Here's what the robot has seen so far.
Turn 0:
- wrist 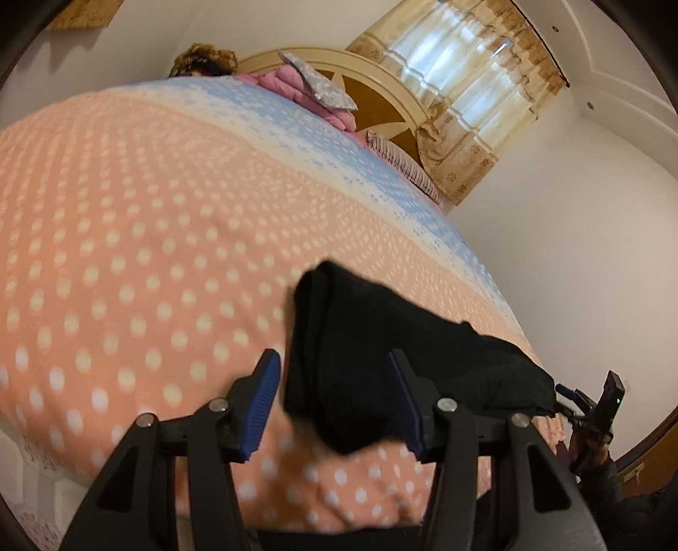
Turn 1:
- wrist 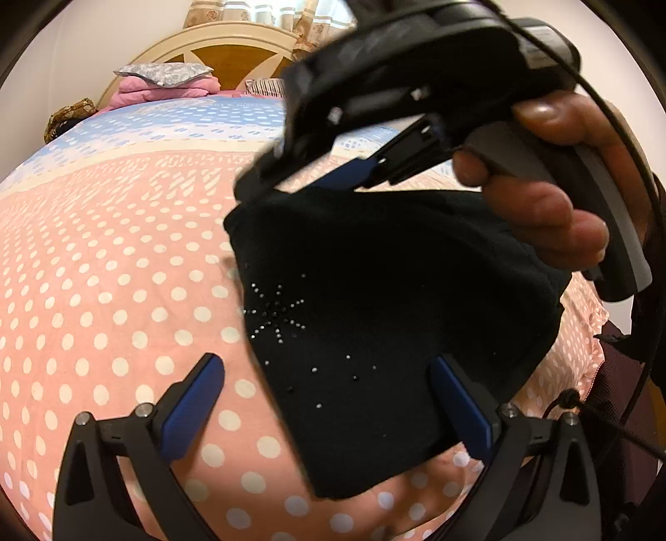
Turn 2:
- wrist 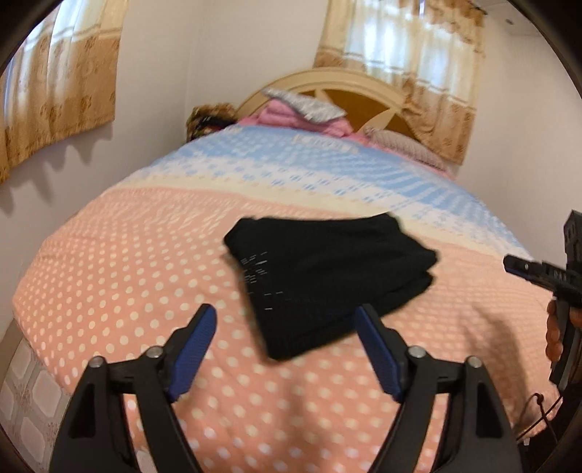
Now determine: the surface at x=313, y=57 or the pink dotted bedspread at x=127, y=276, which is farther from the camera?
surface at x=313, y=57
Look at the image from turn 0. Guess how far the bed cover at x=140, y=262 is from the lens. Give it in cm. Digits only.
12.1
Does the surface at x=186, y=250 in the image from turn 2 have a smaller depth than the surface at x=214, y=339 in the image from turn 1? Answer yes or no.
No
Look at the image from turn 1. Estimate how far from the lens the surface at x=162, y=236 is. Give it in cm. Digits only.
17.0
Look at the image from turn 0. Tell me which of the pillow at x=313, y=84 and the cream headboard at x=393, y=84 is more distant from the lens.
cream headboard
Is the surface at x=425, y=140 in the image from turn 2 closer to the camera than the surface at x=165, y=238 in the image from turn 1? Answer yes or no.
No
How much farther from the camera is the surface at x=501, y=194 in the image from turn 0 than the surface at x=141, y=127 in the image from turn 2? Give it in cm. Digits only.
82.5
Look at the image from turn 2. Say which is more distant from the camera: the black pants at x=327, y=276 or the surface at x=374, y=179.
surface at x=374, y=179
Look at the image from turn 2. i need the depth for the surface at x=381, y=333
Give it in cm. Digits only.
8.2
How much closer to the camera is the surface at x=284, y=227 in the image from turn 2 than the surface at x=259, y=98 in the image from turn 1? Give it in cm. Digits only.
68.2
